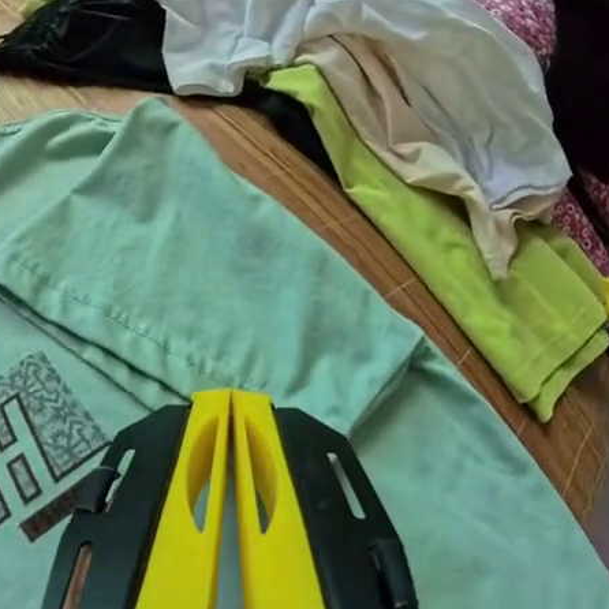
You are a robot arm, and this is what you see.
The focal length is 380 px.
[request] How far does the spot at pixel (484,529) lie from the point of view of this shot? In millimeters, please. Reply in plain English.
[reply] The distance from the camera to the spot at pixel (484,529) is 169mm.
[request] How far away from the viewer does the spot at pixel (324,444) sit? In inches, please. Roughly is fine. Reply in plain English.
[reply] In this image, the depth of the spot at pixel (324,444) is roughly 4in.
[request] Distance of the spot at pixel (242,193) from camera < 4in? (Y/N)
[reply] N
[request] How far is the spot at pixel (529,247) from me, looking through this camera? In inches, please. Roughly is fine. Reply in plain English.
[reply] The spot at pixel (529,247) is at a depth of 13in.
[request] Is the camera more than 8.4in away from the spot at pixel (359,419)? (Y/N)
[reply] N
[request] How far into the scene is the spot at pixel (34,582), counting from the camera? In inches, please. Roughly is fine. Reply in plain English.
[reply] The spot at pixel (34,582) has a depth from the camera of 3in.
